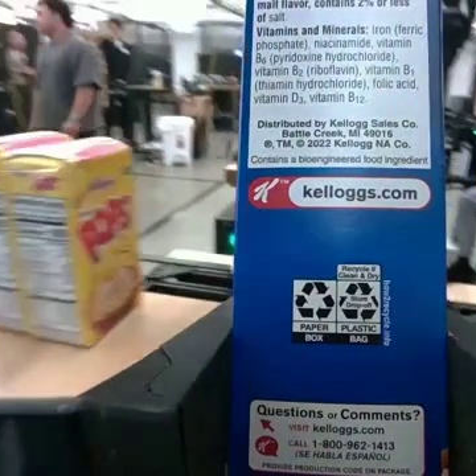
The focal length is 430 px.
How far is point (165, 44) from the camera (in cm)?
492.3
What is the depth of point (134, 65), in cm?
486.0
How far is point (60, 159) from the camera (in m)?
0.24
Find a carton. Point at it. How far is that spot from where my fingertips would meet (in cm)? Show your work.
Where the fingertips would meet: at (333, 316), depth: about 11.0 cm
Carton: at (72, 187), depth: about 24.7 cm
Forward = object depth - fingertip depth = 24.7 - 11.0 = 13.7 cm
Right of the fingertips: about -13.8 cm
Down from the fingertips: about -5.0 cm
Total distance = sqrt(forward^2 + right^2 + down^2) = sqrt(13.7^2 + (-13.8)^2 + (-5.0)^2) = 20.1 cm
